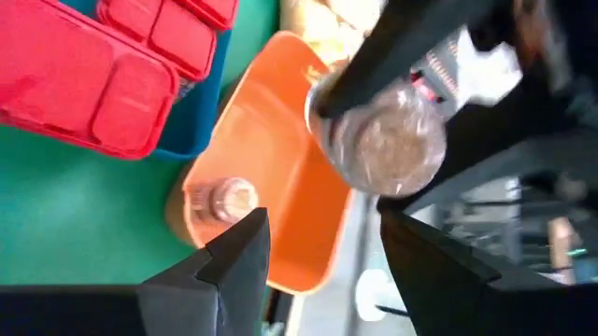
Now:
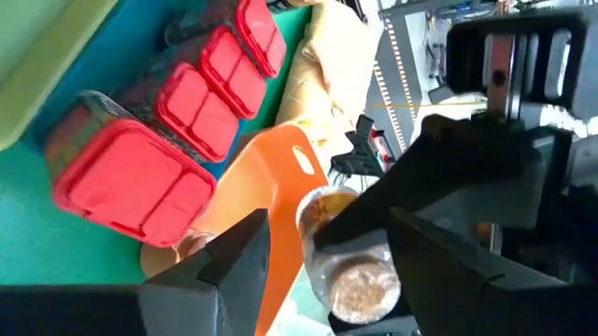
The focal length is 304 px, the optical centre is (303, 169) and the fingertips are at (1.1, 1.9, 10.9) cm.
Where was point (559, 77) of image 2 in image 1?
out of view
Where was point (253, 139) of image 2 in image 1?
[249, 68]
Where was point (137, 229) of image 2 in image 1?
[85, 133]
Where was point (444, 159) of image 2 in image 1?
out of view
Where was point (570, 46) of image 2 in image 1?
out of view
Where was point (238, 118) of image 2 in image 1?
[212, 28]
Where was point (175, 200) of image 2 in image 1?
[125, 87]
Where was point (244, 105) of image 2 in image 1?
[214, 11]
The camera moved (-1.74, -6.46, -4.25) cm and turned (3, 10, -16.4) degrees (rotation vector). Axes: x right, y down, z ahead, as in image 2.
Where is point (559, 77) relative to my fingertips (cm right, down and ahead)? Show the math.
In image 1: out of view, so can't triangulate
Estimated depth ≈ 9.9 cm
Right of the camera ≈ 8.5 cm
Down from the camera ≈ -3.0 cm
From the fingertips = (right, down, depth) − fingertips = (8.5, -3.0, 9.9) − (1.1, 1.9, 10.9) = (7.4, -4.9, -1.0) cm
Between the fingers? no
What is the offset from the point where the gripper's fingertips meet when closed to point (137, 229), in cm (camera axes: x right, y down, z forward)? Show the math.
In image 1: (85, 133)
Lens distortion: small
Corrected for the turn = (85, 133) rotated by (-3, -10, 16.4) degrees = (17, 68)
Shift in y = 68 − 229 = -161 px
Pixels from centre = 68 − 169 = -101 px
Depth = (focal length × move down − pixels from centre × move ahead) ÷ shift = (304 × (-6.46) − (-101) × (-4.25)) ÷ (-161) = (-1963.84 − 429.25) ÷ (-161) = -2393.09 ÷ (-161) = 14.9 cm
Right of the camera = (x − centre x) × depth ÷ focal length = (137 − 303) × 14.9 ÷ 304 = -8.1 cm
Down from the camera = (y − centre y) × depth ÷ focal length = (229 − 169) × 14.9 ÷ 304 = 2.9 cm
From the fingertips = (right, down, depth) − fingertips = (-8.1, 2.9, 14.9) − (1.1, 1.9, 10.9) = (-9.2, 1.0, 4.0) cm
Between the fingers? no
